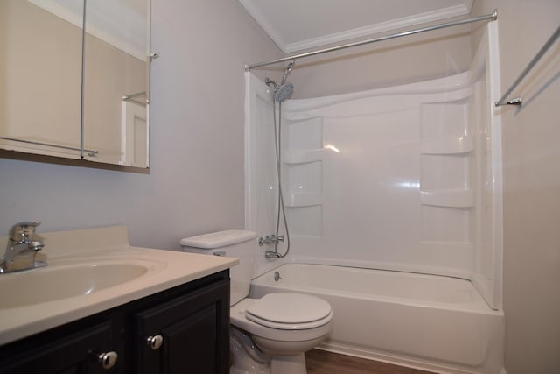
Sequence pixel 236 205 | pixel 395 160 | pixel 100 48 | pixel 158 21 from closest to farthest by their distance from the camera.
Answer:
pixel 100 48
pixel 158 21
pixel 236 205
pixel 395 160

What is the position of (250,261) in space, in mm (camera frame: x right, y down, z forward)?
(-172, 437, 1652)

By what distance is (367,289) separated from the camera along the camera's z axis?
227cm

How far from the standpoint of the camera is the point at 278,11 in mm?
2201

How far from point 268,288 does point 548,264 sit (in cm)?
143

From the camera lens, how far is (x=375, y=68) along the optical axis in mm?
2484

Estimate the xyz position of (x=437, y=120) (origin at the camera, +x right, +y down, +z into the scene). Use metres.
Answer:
(1.26, -0.53, 2.24)

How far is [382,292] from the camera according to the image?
222cm

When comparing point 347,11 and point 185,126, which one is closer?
point 185,126

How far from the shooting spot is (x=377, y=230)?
2371 mm

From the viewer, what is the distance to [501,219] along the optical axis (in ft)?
5.04

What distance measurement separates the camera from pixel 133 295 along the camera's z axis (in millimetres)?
619

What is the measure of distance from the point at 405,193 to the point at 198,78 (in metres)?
1.79

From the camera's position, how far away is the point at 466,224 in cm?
212

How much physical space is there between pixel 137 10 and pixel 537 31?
5.28 ft

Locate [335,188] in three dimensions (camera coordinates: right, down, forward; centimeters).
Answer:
(50, 2, 253)

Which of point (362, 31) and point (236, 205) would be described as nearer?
point (236, 205)

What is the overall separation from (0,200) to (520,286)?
2.03 m

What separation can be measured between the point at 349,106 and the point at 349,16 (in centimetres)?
71

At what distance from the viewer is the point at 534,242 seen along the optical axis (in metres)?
1.15

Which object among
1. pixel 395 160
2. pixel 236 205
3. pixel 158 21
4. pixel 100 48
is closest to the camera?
pixel 100 48

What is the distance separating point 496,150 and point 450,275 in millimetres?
1024

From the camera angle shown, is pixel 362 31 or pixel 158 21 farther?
pixel 362 31
